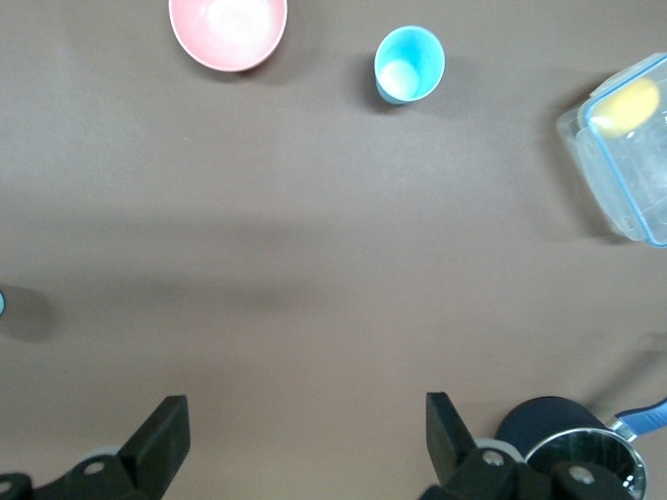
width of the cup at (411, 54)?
Around 78 mm across.
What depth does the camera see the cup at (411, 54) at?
471 mm or so.
